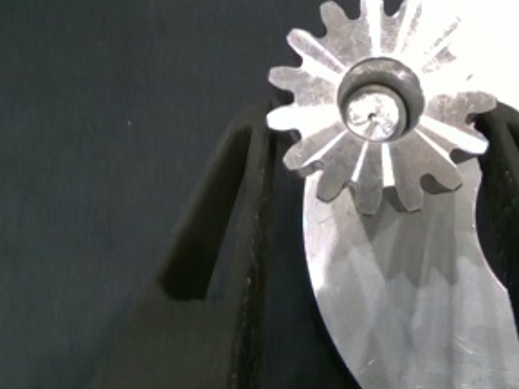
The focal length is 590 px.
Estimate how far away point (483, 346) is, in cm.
14.4
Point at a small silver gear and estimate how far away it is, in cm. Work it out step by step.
Position in the image: (386, 103)
Opposite edges: (329, 2), (423, 203)
Span in the image = sqrt((423 - 329)**2 + (203 - 2)**2) = 222 px
Real span ~ 4.0 cm
Depth = focal length * real span / span in the image = 590 * 4.0 / 222 = 10.6 cm
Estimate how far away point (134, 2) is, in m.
0.173
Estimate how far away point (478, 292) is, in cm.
14.5
